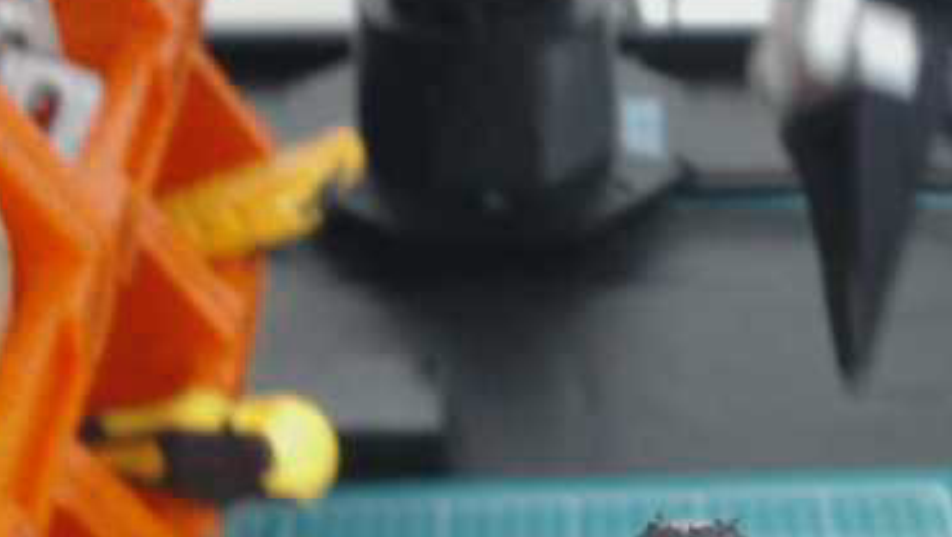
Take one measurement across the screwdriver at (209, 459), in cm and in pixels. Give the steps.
Actual span ≈ 2.7 cm
Edge pixels: (206, 501), (216, 390)
Apparent span = √((216 − 206)² + (501 − 390)²) = 111 px
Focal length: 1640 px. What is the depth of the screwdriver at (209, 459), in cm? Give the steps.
Distance = focal length × actual span / apparent span = 1640 × 2.7 / 111 = 39.9 cm
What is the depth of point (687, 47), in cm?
90.4
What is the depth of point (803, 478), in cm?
64.3
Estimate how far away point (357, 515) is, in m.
0.607
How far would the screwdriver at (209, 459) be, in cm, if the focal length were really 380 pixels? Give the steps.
Distance = focal length × actual span / apparent span = 380 × 2.7 / 111 = 9.2 cm
